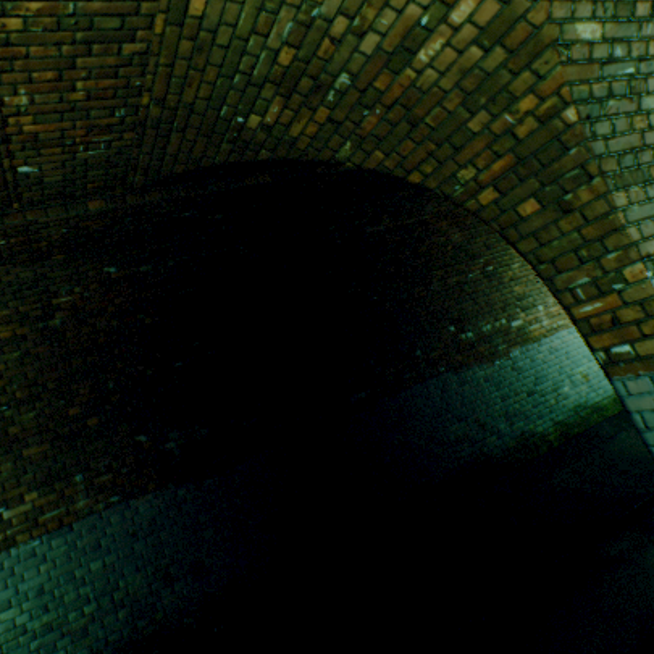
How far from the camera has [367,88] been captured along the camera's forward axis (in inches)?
116

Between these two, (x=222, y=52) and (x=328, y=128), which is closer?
(x=222, y=52)

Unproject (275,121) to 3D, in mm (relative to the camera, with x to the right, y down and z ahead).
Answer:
(-359, -1400, 3337)

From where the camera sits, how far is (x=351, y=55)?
2.76 m

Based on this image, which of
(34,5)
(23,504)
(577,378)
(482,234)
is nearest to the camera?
(34,5)

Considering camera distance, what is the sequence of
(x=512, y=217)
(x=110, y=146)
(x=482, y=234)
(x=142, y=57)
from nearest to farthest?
1. (x=142, y=57)
2. (x=512, y=217)
3. (x=110, y=146)
4. (x=482, y=234)

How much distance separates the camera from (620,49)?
8.70 ft

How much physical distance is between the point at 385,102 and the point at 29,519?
551cm

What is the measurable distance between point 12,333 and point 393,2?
15.6 feet

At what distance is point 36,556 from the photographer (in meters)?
5.47

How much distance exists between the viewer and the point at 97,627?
18.4 ft

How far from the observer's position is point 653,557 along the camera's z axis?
20.3 feet

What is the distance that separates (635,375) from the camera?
119 inches

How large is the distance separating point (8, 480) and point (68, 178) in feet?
12.0

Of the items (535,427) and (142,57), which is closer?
(142,57)

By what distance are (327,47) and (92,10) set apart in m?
1.24

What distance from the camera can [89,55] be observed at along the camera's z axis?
2.52m

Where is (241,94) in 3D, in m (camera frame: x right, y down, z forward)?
(-0.55, -1.50, 3.11)

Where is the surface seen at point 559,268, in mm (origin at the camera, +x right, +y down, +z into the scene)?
(1307, -361, 3112)

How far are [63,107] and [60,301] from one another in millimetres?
2834

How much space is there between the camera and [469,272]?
8769mm

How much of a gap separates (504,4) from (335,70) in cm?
94

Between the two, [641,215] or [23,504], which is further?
[23,504]
